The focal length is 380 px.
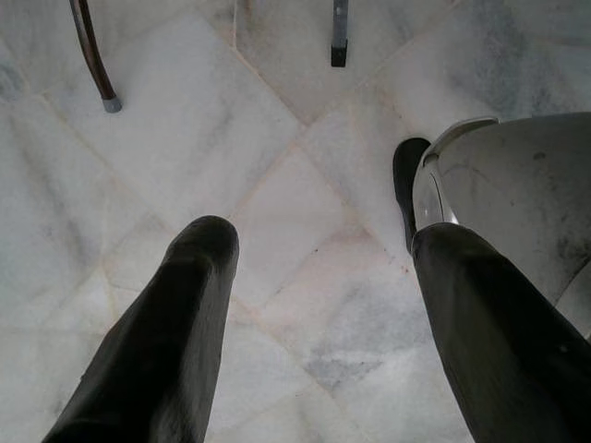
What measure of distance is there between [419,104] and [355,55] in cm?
12.3

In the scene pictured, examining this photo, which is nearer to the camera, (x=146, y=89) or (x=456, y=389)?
(x=456, y=389)

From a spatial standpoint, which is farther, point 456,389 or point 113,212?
point 113,212

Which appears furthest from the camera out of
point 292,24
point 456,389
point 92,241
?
point 92,241

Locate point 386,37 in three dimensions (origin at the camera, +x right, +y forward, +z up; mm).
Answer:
(129, 556, 274)

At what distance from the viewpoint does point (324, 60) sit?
1.869 feet

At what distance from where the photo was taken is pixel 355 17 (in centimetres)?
55.6

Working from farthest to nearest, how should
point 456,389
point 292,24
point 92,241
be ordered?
1. point 92,241
2. point 292,24
3. point 456,389

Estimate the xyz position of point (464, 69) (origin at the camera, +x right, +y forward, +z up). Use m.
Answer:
(0.245, 0.554, 0.225)

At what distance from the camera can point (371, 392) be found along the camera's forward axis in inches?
25.71

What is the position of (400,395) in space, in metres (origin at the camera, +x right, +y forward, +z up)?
(0.174, 0.649, -0.307)

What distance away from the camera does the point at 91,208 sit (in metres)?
0.65

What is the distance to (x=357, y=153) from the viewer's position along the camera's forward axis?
0.59 metres

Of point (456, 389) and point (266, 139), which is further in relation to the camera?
point (266, 139)

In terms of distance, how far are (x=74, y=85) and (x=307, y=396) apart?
0.67 meters

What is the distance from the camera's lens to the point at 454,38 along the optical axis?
1.798 ft

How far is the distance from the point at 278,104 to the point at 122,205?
31.8 cm

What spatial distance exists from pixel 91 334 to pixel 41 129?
0.38 m

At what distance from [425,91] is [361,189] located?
0.17 m

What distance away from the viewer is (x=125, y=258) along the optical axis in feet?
2.15

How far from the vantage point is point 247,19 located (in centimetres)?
57.1

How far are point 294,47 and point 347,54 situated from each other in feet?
0.27

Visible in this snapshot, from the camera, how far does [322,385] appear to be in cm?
66.0
